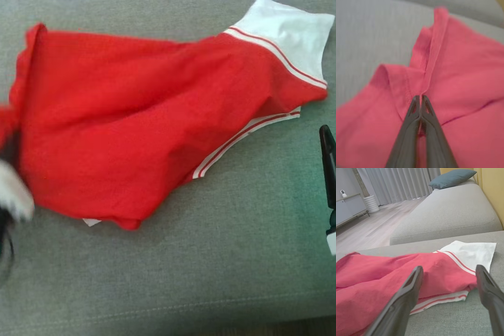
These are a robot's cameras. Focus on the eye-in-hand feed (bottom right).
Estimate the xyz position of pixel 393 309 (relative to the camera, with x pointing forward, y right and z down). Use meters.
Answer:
(0.071, -0.014, 0.031)

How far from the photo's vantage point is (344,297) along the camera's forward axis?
0.675 ft

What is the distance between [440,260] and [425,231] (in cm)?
42.3

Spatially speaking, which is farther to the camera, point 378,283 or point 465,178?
point 465,178

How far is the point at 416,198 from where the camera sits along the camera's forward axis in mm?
3780

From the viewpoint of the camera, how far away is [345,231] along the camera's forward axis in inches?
105.02

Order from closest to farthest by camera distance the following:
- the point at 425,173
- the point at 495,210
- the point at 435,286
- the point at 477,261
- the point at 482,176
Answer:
the point at 435,286, the point at 477,261, the point at 495,210, the point at 482,176, the point at 425,173

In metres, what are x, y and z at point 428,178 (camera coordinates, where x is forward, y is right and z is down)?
(3.434, 0.233, -1.871)

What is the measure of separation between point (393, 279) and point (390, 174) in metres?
4.13

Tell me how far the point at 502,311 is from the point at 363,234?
2.26m

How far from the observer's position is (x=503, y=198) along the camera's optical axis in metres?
0.49

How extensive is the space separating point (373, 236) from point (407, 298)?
6.426 ft

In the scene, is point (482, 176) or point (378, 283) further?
point (482, 176)

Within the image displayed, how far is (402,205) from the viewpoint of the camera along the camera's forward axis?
3.34 meters

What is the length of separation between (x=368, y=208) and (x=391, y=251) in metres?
3.30

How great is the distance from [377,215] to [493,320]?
3323 millimetres

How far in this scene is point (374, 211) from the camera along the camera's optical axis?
11.517ft

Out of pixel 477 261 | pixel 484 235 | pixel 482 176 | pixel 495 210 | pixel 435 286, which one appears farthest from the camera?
pixel 482 176

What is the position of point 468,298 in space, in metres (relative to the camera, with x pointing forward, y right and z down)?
(0.192, 0.076, 0.073)

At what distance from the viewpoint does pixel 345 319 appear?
0.643 feet

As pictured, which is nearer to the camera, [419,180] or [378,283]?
[378,283]

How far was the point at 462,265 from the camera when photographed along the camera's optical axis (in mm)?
225

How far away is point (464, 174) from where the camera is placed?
147.3 cm
